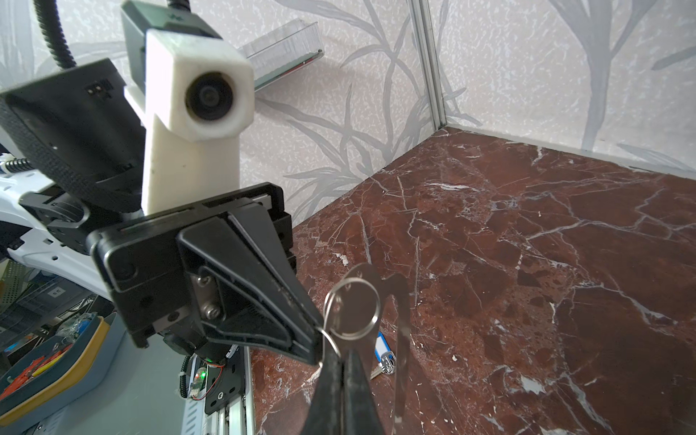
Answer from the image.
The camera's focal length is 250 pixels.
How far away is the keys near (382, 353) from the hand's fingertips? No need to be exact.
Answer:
29 cm.
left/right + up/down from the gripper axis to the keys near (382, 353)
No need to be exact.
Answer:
Right: 7 cm; down: 23 cm.
